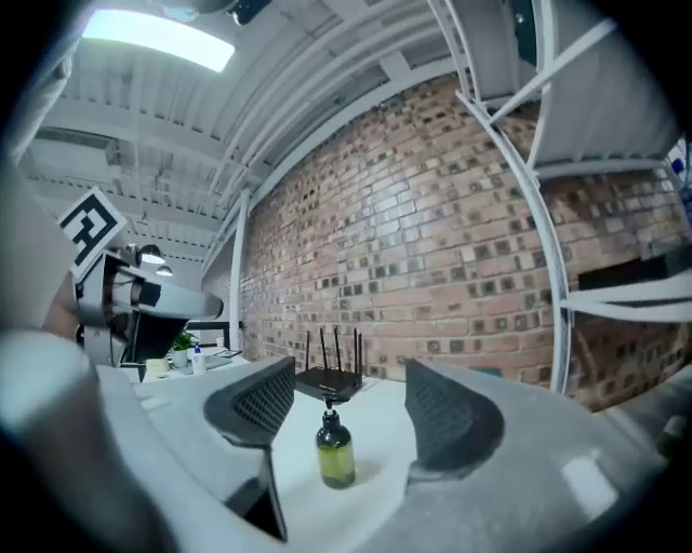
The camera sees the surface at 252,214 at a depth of 71.4 in.
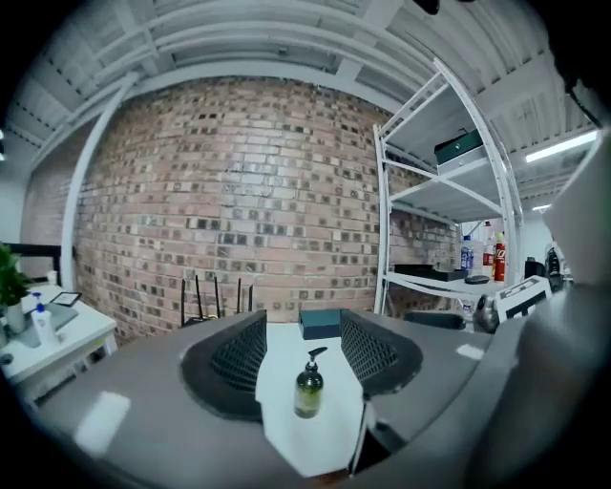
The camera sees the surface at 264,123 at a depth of 26.4 in.
